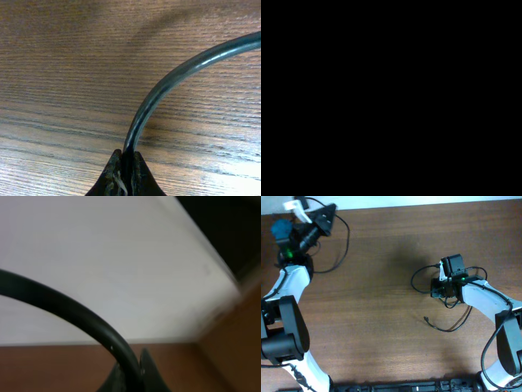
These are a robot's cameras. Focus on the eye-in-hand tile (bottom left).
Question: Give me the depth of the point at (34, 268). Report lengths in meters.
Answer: about 0.262 meters

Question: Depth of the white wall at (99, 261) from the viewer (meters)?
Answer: about 0.314 meters

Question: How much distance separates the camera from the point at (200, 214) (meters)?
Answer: about 0.422 meters

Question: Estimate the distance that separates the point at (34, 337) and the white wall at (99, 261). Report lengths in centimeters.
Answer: about 20.3 centimeters

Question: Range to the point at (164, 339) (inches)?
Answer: about 29.9 inches

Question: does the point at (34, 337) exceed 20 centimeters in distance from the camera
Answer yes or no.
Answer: yes

